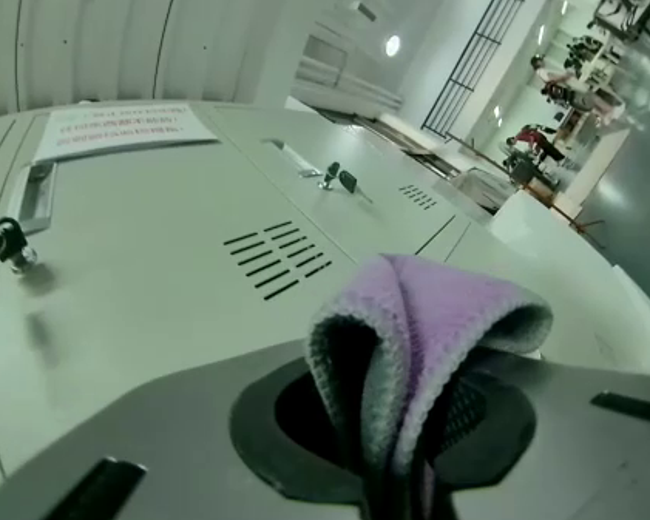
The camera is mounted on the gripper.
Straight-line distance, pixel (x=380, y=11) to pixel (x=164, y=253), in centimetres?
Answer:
Just about 565.6 centimetres.
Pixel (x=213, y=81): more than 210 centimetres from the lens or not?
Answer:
no
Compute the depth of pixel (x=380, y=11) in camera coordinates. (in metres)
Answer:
It's roughly 2.913 metres from the lens.
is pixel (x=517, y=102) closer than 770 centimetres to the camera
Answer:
yes
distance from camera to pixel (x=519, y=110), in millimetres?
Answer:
The depth is 3795 millimetres.
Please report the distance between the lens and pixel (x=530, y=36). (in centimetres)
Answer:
Pixel (x=530, y=36) sits about 246.6 centimetres away.
